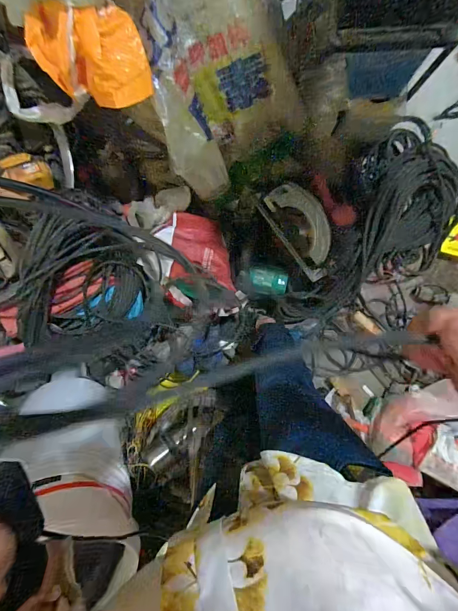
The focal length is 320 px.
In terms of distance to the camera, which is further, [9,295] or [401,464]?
[401,464]

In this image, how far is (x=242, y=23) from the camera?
625 mm

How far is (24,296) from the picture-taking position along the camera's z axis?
74.8 centimetres

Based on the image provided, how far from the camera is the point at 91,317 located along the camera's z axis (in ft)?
3.043

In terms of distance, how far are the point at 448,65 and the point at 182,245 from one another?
0.986 meters

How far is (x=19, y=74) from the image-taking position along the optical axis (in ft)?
2.394

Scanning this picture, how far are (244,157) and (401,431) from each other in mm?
935

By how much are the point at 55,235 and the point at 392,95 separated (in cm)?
93.8

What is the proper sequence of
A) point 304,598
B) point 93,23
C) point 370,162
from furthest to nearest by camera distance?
point 370,162 > point 93,23 > point 304,598

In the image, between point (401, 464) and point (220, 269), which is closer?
point (220, 269)

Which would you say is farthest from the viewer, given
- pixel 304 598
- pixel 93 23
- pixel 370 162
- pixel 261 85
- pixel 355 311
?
pixel 355 311

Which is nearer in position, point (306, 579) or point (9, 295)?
point (306, 579)

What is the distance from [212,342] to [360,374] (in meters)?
0.524

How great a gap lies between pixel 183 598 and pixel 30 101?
968 mm

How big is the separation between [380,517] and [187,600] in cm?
17.6

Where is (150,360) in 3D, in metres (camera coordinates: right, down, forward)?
(-0.252, 0.176, 1.020)

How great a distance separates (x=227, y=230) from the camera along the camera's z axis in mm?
888

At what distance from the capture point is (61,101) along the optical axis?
76.9 cm

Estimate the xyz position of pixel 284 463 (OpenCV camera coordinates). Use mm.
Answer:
(60, 170, 344)

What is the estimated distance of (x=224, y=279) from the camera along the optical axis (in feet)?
2.711

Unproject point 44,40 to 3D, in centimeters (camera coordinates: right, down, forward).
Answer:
(-34.5, -49.4, 59.6)

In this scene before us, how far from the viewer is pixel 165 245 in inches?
33.14

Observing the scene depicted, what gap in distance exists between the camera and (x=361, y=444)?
3.455 feet
